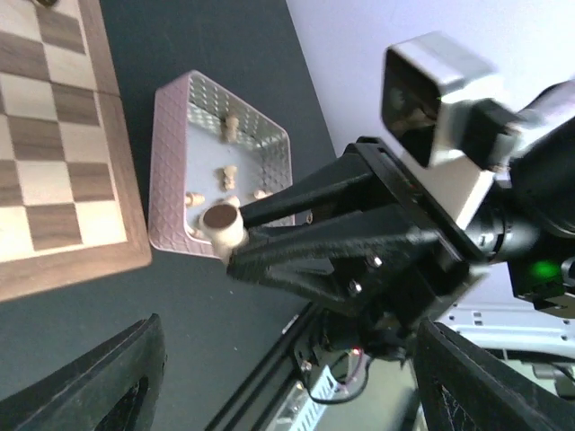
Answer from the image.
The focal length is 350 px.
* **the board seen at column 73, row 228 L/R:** left
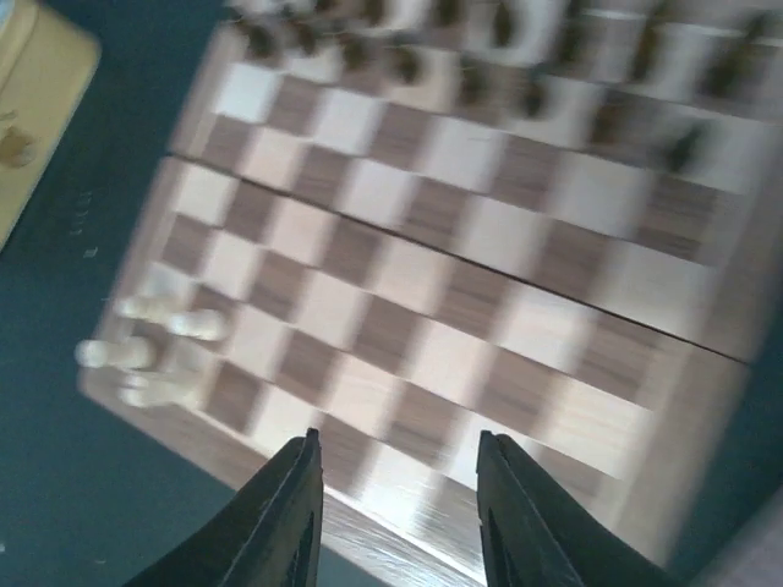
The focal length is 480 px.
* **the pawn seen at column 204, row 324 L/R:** left
